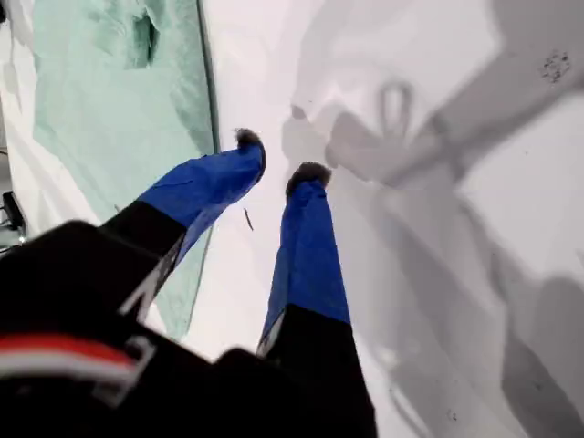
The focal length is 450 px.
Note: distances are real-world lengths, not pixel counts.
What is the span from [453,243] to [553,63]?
7.6 centimetres

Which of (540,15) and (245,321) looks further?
(245,321)

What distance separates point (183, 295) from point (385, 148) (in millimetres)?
232

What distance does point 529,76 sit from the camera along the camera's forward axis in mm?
159

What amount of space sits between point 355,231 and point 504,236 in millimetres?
73

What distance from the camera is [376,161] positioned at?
0.212 meters

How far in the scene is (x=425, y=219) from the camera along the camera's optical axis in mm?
198

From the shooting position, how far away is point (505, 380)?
0.185m

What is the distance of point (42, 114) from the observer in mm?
521

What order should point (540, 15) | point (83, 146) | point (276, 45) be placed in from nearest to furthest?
point (540, 15), point (276, 45), point (83, 146)

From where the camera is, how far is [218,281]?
331 millimetres

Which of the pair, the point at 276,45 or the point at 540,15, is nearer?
the point at 540,15

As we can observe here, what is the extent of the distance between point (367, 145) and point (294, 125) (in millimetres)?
50

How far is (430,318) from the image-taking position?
0.206 metres

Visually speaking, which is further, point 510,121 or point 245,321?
point 245,321

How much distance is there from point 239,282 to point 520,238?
0.623 feet

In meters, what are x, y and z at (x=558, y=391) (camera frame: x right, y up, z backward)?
(0.102, -0.065, -0.171)

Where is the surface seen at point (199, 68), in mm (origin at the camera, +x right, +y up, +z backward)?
(-58, 98, -292)

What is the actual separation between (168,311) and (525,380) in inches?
11.67

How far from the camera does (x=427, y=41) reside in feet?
0.602

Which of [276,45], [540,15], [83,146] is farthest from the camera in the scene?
[83,146]

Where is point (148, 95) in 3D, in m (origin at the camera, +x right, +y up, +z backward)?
(-0.106, 0.093, -0.338)

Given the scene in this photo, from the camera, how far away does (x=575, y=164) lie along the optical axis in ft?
0.504
